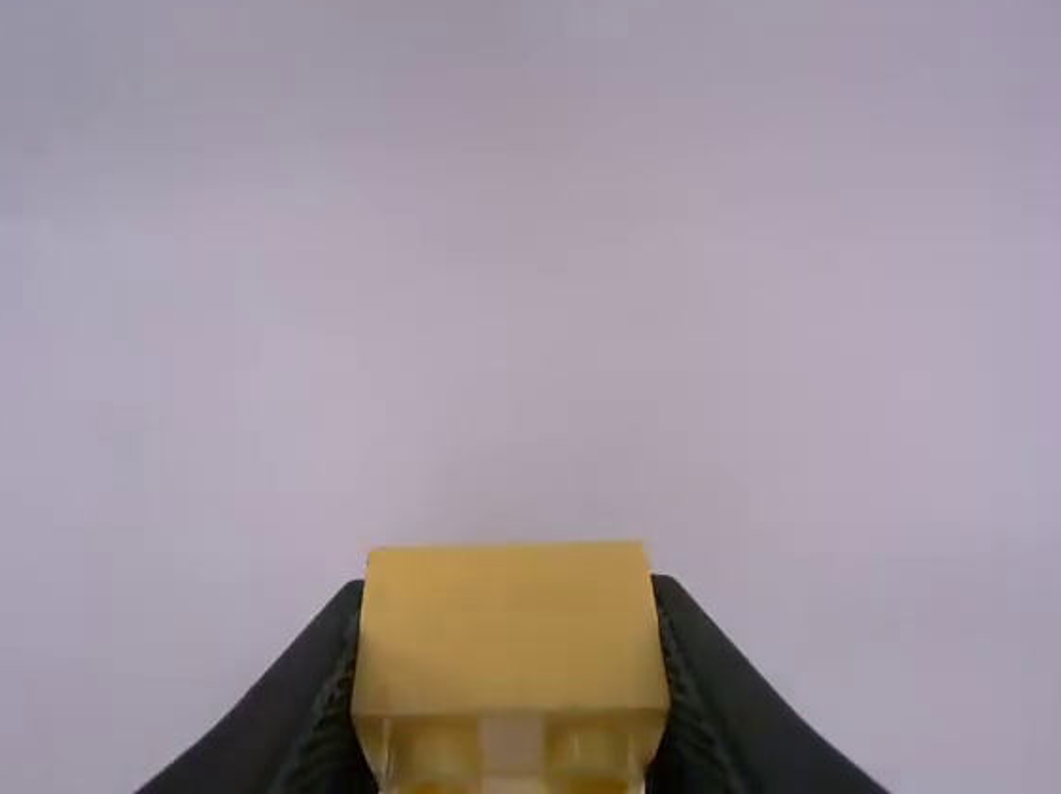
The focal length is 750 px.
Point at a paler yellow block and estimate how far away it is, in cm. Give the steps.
Position in the image: (513, 679)
Edges: (358, 668), (662, 668)
Size in the image = 662 − 358 = 304 px
Actual size ≈ 3.2 cm
Distance = focal length × actual size ÷ size in the image = 750 × 3.2 ÷ 304 = 7.9 cm
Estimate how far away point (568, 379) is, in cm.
25.7
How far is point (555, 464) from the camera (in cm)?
24.9
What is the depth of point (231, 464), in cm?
24.3
